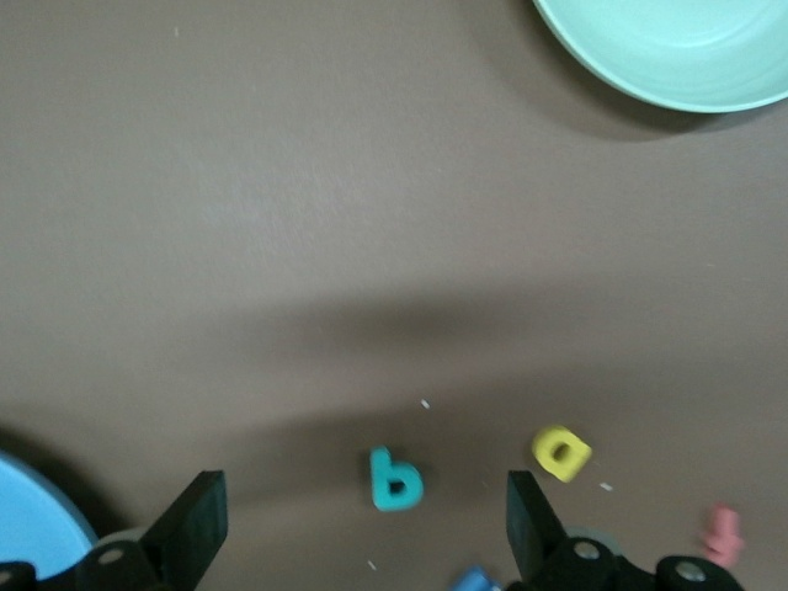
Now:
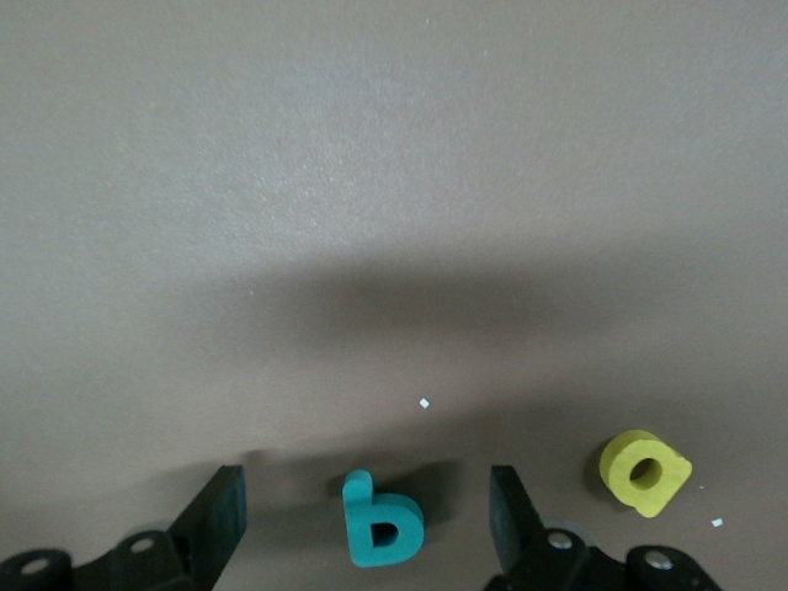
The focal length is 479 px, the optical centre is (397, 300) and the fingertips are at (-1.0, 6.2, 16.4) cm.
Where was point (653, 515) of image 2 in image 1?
[567, 481]
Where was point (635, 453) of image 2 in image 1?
[554, 438]
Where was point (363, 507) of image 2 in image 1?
[384, 469]
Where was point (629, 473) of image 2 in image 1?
[550, 451]
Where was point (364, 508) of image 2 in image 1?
[384, 470]
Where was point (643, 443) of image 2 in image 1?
[559, 432]
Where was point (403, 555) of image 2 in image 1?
[408, 503]
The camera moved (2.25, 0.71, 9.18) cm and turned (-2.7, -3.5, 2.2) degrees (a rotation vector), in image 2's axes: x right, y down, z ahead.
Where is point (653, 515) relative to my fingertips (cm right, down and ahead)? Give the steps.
Same point in image 1: (567, 481)
Lens distortion: small
Corrected for the turn = (567, 481) rotated by (2.7, 3.5, -2.2) degrees = (604, 452)
Shift in y = 452 - 515 = -63 px
Pixels from centre = 452 - 300 = 152 px
Depth = (focal length · move down - pixels from centre · move ahead) / shift = (479 · 0.71 - 152 · 9.18) / (-63) = (340.09 - 1395.36) / (-63) = -1055.27 / (-63) = 16.8 cm
Right of the camera = (x - centre x) · depth / focal length = (653 - 397) · 16.8 / 479 = 9.0 cm
Down from the camera = (y - centre y) · depth / focal length = (515 - 300) · 16.8 / 479 = 7.5 cm
Offset = (right, down, depth) - fingertips = (9.0, 7.5, 16.8) - (-1.0, 6.2, 16.4) = (10.0, 1.3, 0.4) cm
Between the fingers? no
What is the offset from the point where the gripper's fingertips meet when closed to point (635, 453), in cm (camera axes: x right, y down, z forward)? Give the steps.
Same point in image 1: (554, 438)
Lens distortion: small
Corrected for the turn = (554, 438) rotated by (2.7, 3.5, -2.2) degrees = (590, 410)
Shift in x = 590 - 635 = -45 px
Pixels from centre = 590 - 397 = 193 px
Depth = (focal length · move right - pixels from centre · move ahead) / shift = (479 · 2.25 - 193 · 9.18) / (-45) = (1077.75 - 1771.74) / (-45) = -693.99 / (-45) = 15.4 cm
Right of the camera = (x - centre x) · depth / focal length = (635 - 397) · 15.4 / 479 = 7.7 cm
Down from the camera = (y - centre y) · depth / focal length = (453 - 300) · 15.4 / 479 = 4.9 cm
Offset = (right, down, depth) - fingertips = (7.7, 4.9, 15.4) - (-1.0, 6.2, 16.4) = (8.7, -1.3, -1.0) cm
Between the fingers? no
